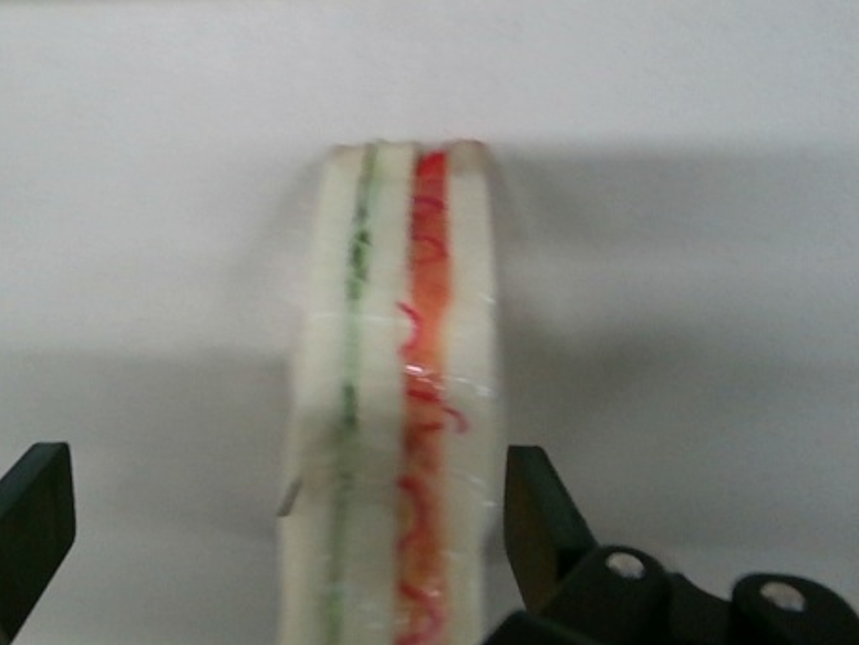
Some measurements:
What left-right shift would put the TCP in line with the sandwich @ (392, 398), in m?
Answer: right by 0.022 meters
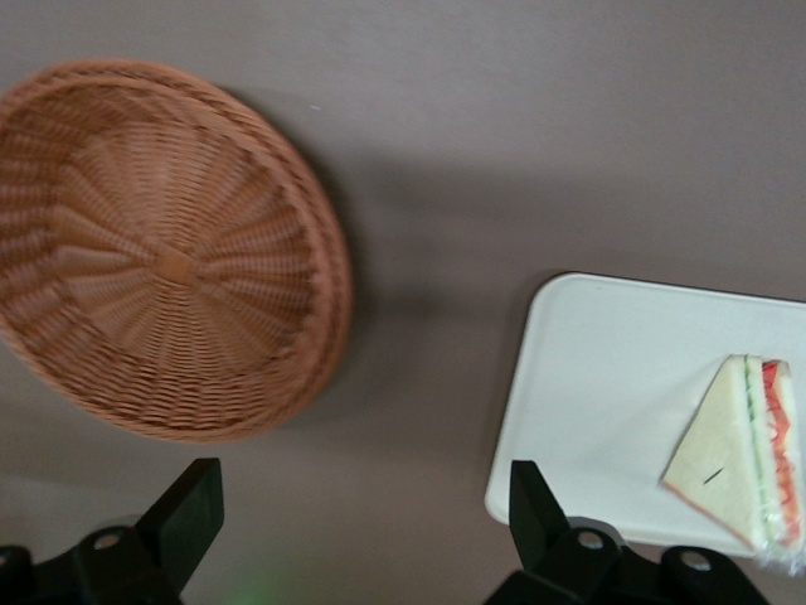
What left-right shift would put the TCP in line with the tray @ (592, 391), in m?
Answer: right by 0.178 meters
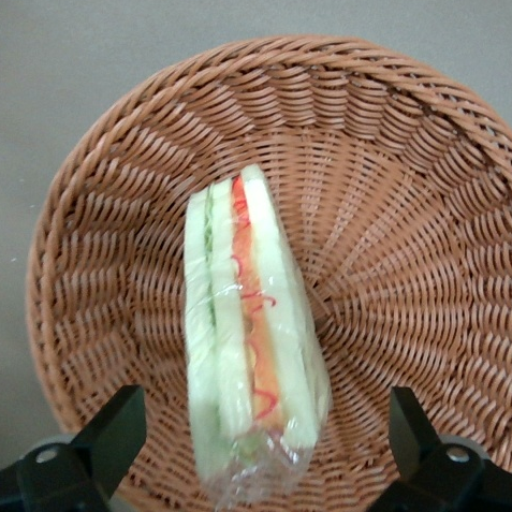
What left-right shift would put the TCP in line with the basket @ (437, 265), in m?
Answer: right by 0.096 meters
